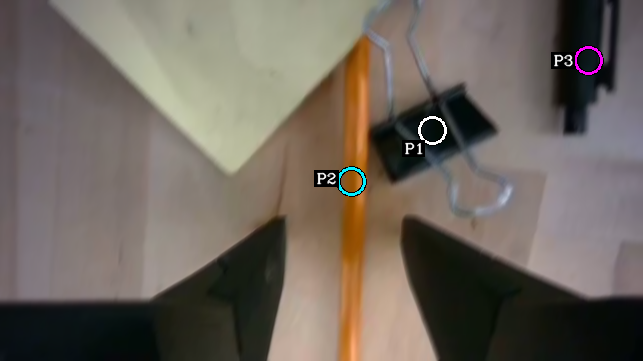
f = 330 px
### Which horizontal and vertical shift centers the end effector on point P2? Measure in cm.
left: 0.1 centimetres, then up: 1.8 centimetres

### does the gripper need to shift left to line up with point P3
no

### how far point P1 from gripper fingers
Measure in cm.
4.2 centimetres

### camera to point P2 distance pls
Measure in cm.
10.5 centimetres

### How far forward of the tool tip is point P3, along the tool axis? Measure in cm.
0.9 centimetres

